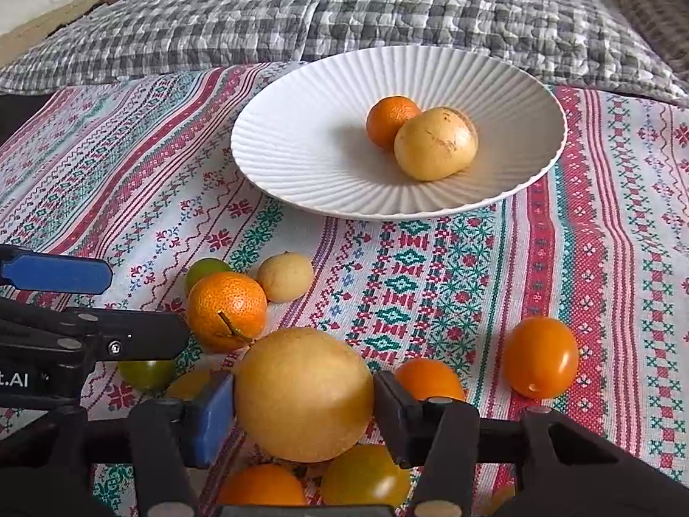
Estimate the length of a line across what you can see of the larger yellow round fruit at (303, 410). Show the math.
Physical size: about 4.0 cm
Opposite edges: (303, 328), (303, 461)
Size in pixels = 461 - 328 = 133 px
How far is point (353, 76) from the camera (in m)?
0.328
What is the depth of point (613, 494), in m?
0.051
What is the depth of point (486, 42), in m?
0.334
